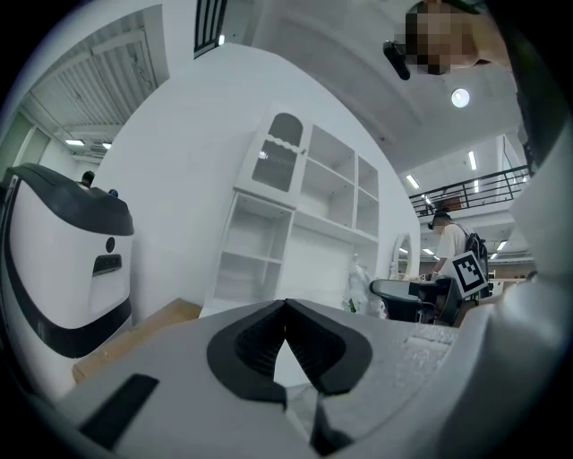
What's the camera depth reading for point <362, 321>?
Approximately 2.6 inches.
Tell me how far into the scene point <312, 136> sits, measured from the camera.
Approximately 33.9 inches.
Point <373, 134> vs point <306, 298>: is the first one nearer the camera? (Y/N)
N.
Distance of point <319, 318> from the lens?
Approximately 2.9 inches.
Of point <211, 180> and point <251, 140>, which sits deeper in the scene?
Point <251, 140>.
